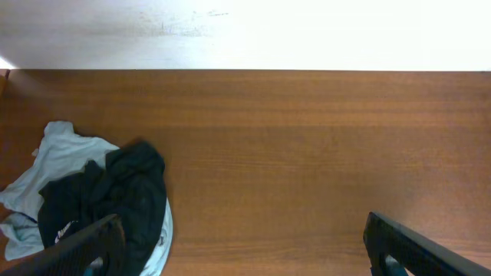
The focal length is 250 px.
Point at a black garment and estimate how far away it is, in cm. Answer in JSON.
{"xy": [97, 192], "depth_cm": 46.4}
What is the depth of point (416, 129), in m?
0.560
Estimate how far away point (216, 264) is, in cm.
46.6
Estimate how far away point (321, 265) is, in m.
0.467
